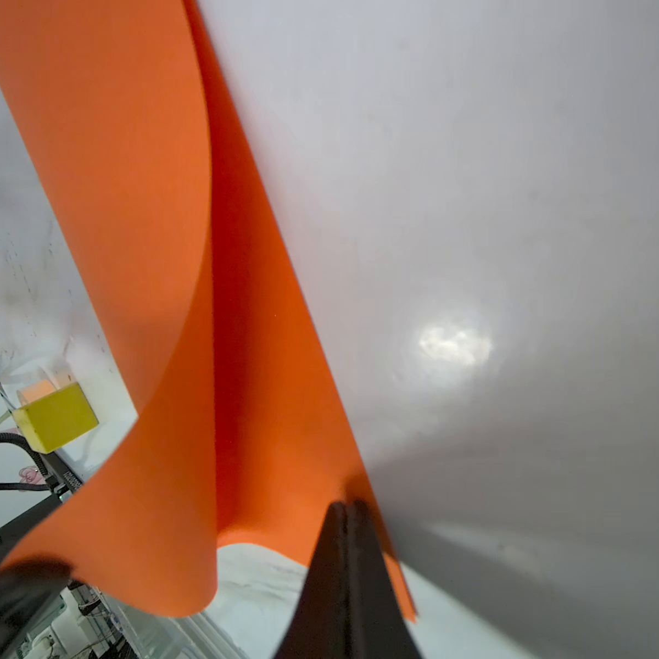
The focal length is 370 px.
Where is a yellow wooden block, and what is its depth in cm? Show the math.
Location: (59, 417)
Opposite edges: (44, 396), (67, 442)
Apparent size = √((67 − 44)² + (442 − 396)²) = 51 px
Actual size ≈ 2.9 cm
Distance = focal length × actual size / apparent size = 370 × 2.9 / 51 = 21.0 cm
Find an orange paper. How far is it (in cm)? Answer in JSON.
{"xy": [70, 62], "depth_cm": 9.4}
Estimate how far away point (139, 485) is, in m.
0.088
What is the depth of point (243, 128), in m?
0.070
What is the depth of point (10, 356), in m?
0.370
